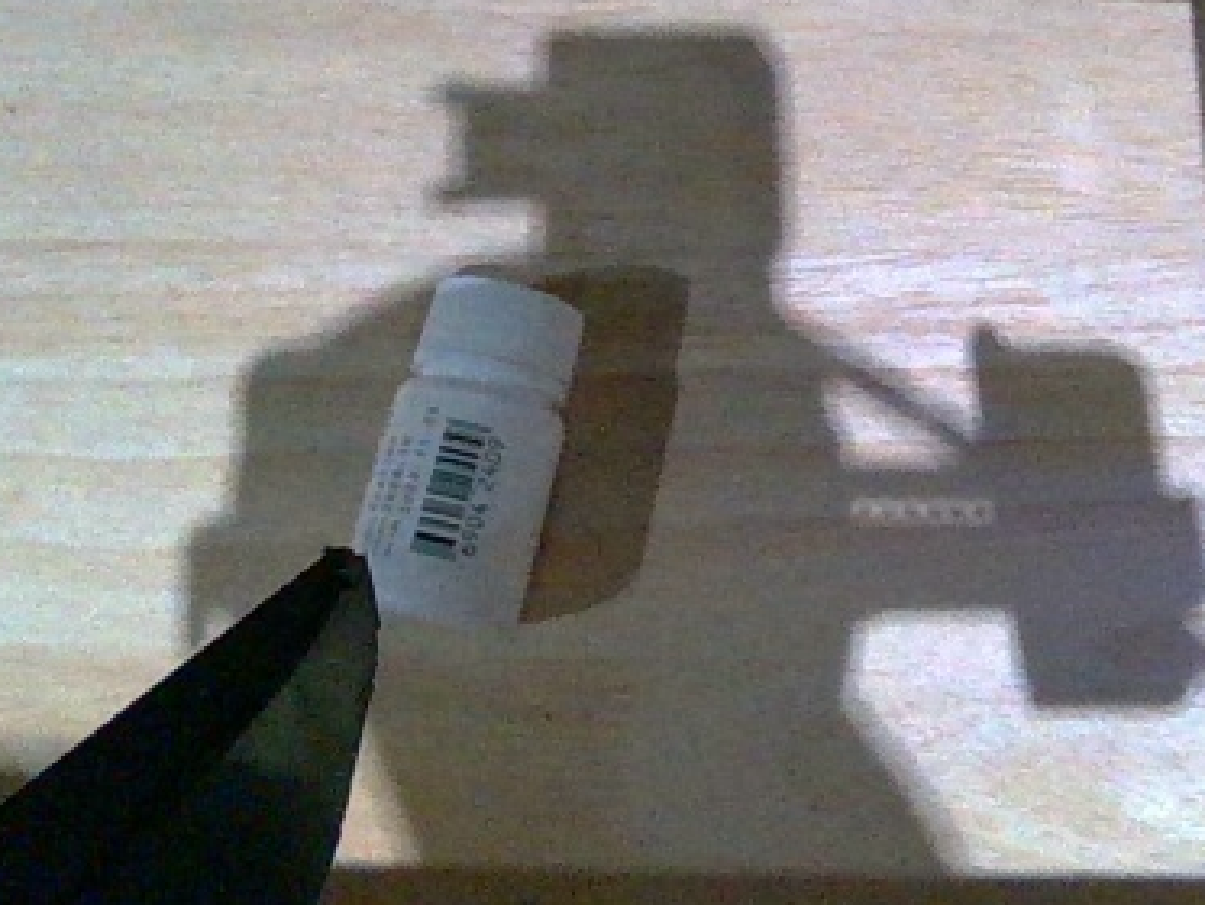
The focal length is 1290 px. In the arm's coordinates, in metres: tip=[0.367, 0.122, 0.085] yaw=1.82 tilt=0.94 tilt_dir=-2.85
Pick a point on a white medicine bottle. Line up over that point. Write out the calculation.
White medicine bottle: at (473, 454)
Spot straight below the gripper: (866, 754)
Error right in the picture ≈ -0.065 m
Error up in the picture ≈ 0.043 m
Picture right, in the arm's axes = (cos(yaw), sin(yaw)) = (cos(1.82), sin(1.82)) = (-0.247, 0.969)
Picture up, in the arm's axes = (-sin(yaw), cos(yaw)) = (-0.969, -0.247)
Move = error right * picture right + error up * picture up = -0.065 * (-0.247, 0.969) + 0.043 * (-0.969, -0.247) = (-0.026, -0.074) m
Target = tip + move = (0.367, 0.122) + (-0.026, -0.074) = (0.341, 0.048) m
Length of the move = sqrt((-0.026)^2 + (-0.074)^2) = 0.078 m
Lined up to begin with (within 0.02 m)? 0.078 >= 0.02, so no
